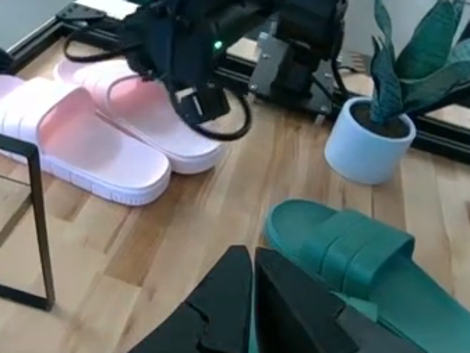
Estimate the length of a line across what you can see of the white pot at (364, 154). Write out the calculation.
Real size ~ 9.3 cm
Opposite edges: (334, 126), (400, 159)
Size in pixels = sqrt((400 - 334)**2 + (159 - 126)**2) = 74 px
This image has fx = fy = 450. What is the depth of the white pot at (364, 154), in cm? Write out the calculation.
Depth = focal length * real size / size in pixels = 450 * 9.3 / 74 = 56.6 cm
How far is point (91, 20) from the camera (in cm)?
72.7
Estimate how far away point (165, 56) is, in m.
0.411
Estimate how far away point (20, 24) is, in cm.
251.1
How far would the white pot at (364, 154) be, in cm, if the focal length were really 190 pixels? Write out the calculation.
Depth = focal length * real size / size in pixels = 190 * 9.3 / 74 = 23.9 cm
